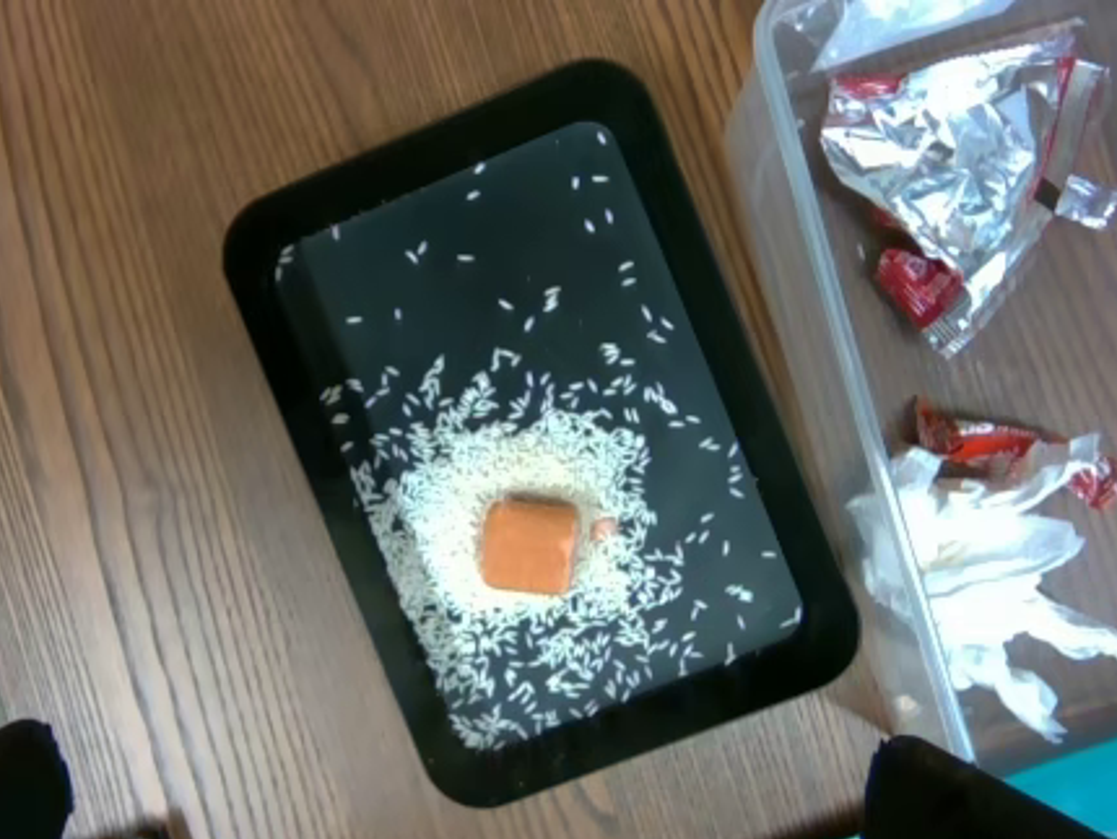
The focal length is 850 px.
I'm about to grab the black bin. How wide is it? 20.1 cm
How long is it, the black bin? 29.2 cm
